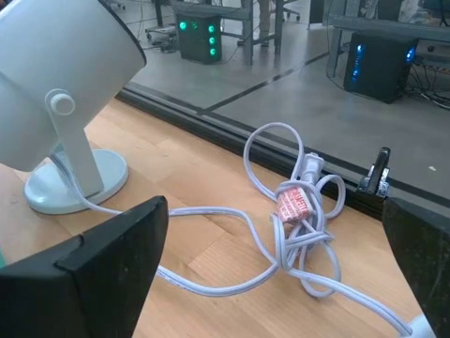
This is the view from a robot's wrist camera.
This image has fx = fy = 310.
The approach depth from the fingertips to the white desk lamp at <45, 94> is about 5.9 inches.
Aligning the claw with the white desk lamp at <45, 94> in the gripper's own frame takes 6.7 inches to the left and 1.1 inches up.
